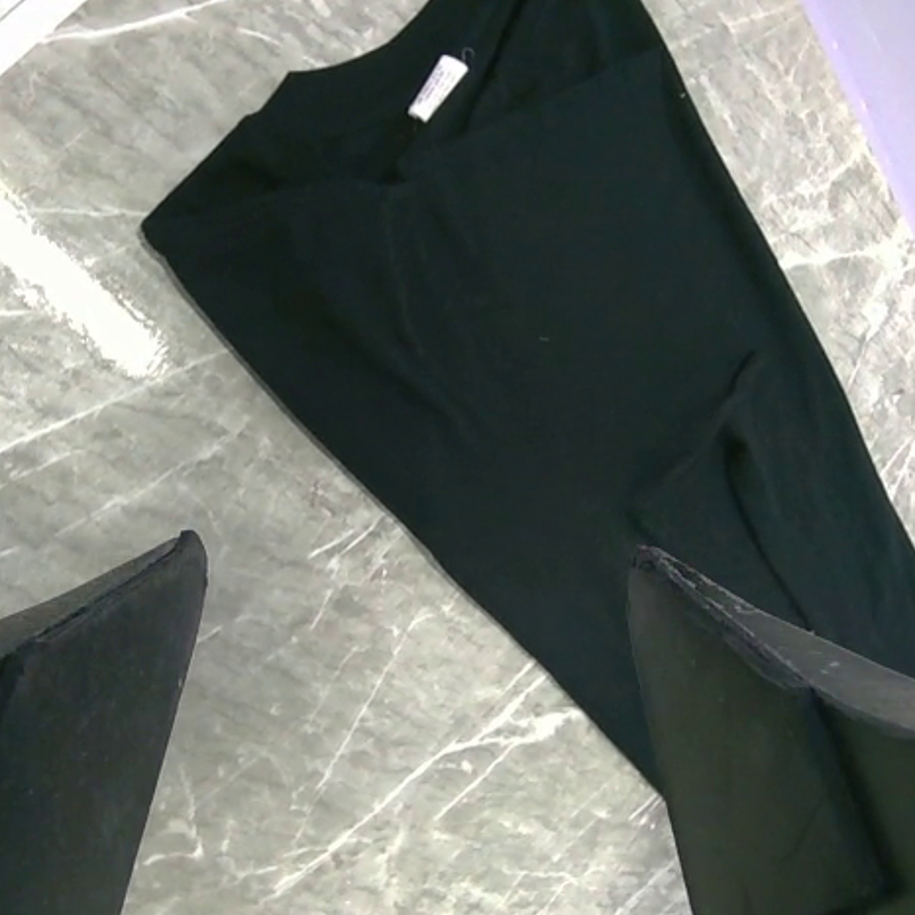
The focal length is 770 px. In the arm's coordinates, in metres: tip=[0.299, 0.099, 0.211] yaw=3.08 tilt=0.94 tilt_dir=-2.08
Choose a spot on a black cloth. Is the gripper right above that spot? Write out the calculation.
Black cloth: at (519, 301)
Where the gripper would land: (188, 482)
Offset right in the picture ≈ 0.161 m
Offset up in the picture ≈ 0.088 m
Picture right, in the arm's axes = (cos(yaw), sin(yaw)) = (cos(3.08), sin(3.08)) = (-0.998, 0.062)
Picture up, in the arm's axes = (-sin(yaw), cos(yaw)) = (-0.062, -0.998)
Move = offset right * picture right + offset up * picture up = 0.161 * (-0.998, 0.062) + 0.088 * (-0.062, -0.998) = (-0.166, -0.078) m
Target = tip + move = (0.299, 0.099) + (-0.166, -0.078) = (0.133, 0.021) m
Distance to move = sqrt((-0.166)^2 + (-0.078)^2) = 0.183 m
Lined up (within 0.02 m)? 0.183 >= 0.02, so no
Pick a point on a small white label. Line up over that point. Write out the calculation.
Small white label: at (450, 71)
Where the gripper would land: (188, 482)
Offset right in the picture ≈ 0.116 m
Offset up in the picture ≈ 0.191 m
Picture right, in the arm's axes = (cos(yaw), sin(yaw)) = (cos(3.08), sin(3.08)) = (-0.998, 0.062)
Picture up, in the arm's axes = (-sin(yaw), cos(yaw)) = (-0.062, -0.998)
Move = offset right * picture right + offset up * picture up = 0.116 * (-0.998, 0.062) + 0.191 * (-0.062, -0.998) = (-0.128, -0.183) m
Target = tip + move = (0.299, 0.099) + (-0.128, -0.183) = (0.171, -0.084) m
Distance to move = sqrt((-0.128)^2 + (-0.183)^2) = 0.223 m
Already lined up (within 0.02 m)? 0.223 >= 0.02, so no
